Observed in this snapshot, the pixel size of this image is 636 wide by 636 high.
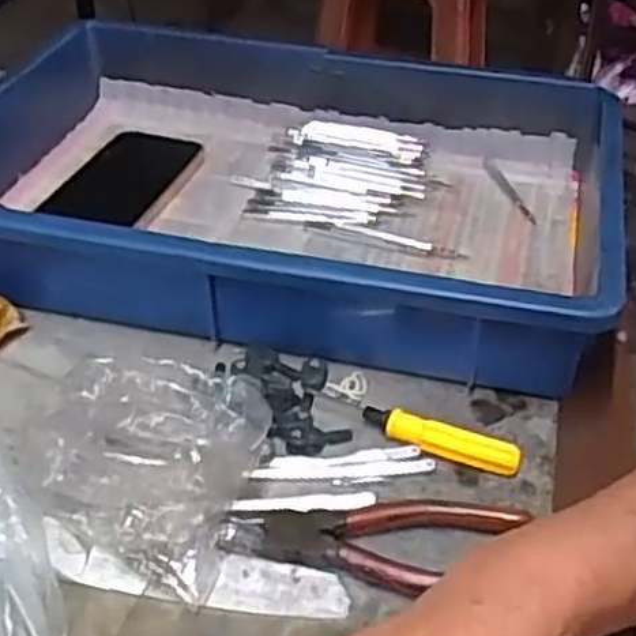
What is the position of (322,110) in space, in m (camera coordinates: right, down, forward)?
(0.003, -0.162, 0.710)

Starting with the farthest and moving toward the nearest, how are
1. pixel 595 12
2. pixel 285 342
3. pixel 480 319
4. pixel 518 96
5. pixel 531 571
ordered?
pixel 595 12 → pixel 518 96 → pixel 285 342 → pixel 480 319 → pixel 531 571

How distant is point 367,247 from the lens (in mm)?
610

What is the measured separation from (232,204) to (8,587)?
0.33 meters

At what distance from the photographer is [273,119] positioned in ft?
2.40

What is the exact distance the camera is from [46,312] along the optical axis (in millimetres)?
561

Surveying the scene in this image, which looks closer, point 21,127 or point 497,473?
point 497,473

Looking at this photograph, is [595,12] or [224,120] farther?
[595,12]

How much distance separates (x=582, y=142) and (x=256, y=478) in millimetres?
365

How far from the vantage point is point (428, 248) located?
0.60 m

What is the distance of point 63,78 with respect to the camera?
715 mm

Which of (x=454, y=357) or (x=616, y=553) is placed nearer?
(x=616, y=553)

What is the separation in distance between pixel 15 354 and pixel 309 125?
0.923 feet

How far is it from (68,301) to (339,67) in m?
0.27

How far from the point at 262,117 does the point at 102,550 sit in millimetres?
411

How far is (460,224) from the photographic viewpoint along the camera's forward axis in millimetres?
632

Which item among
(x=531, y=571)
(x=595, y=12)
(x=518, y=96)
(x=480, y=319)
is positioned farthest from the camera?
(x=595, y=12)

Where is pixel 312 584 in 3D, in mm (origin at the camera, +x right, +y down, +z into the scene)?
(-2, 117, 419)

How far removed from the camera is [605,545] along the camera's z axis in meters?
0.30

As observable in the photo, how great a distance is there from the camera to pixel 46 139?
2.407ft

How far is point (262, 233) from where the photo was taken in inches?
24.60

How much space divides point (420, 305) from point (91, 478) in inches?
6.98

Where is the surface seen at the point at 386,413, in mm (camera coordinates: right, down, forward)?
(36, 49, 485)
